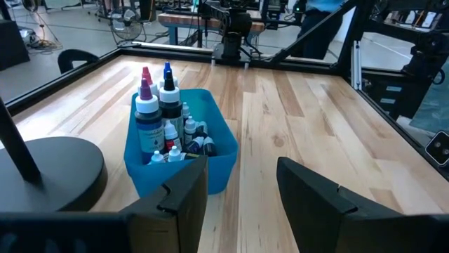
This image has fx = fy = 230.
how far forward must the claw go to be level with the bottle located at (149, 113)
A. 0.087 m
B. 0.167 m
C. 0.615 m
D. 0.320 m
B. 0.167 m
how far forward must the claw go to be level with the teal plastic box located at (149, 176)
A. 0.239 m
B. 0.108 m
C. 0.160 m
B. 0.108 m
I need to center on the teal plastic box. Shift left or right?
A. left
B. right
A. left
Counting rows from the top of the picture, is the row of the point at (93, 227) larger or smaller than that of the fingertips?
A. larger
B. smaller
A. larger
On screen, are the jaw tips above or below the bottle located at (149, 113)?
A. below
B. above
A. below
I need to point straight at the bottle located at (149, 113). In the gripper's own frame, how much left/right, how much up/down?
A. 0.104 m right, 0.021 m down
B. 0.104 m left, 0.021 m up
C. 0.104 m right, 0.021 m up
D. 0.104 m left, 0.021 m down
D. 0.104 m left, 0.021 m down
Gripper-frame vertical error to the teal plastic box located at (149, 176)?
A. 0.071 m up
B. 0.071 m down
B. 0.071 m down
